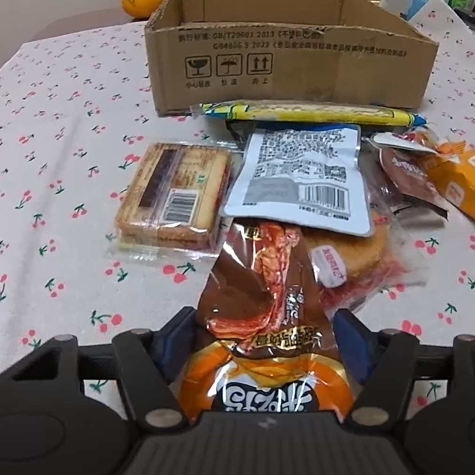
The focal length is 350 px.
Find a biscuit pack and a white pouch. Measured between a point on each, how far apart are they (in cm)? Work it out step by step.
Biscuit pack: at (172, 197), depth ≈ 19.3 cm
White pouch: at (298, 178), depth ≈ 19.3 cm
Offset in the image plane ≈ 7.2 cm
Depth offset = 19.3 − 19.3 = 0.0 cm
Total distance = √(offset in the image plane² + depth offset²) = √(7.2² + 0.0²) = 7.2 cm
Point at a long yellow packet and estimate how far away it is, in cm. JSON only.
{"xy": [309, 114], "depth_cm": 23.6}
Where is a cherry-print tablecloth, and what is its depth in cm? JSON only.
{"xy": [12, 208], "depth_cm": 20.6}
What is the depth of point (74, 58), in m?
0.382
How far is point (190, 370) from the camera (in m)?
0.132
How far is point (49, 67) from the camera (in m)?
0.366
